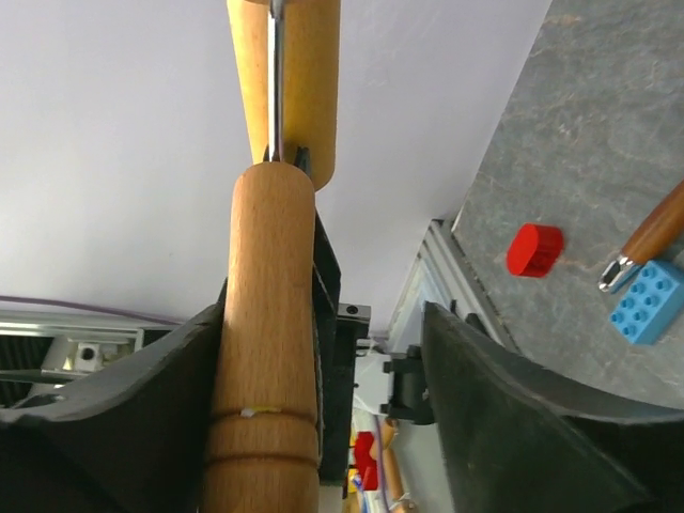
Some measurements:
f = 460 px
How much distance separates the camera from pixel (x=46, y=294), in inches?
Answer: 30.7 inches
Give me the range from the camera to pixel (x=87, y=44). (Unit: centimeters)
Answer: 55.9 centimeters
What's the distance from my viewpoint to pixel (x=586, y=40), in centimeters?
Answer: 49.3 centimeters
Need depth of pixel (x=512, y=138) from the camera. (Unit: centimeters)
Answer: 60.7 centimeters
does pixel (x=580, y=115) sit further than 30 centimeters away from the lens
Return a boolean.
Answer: true
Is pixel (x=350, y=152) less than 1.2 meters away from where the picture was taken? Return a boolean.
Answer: true
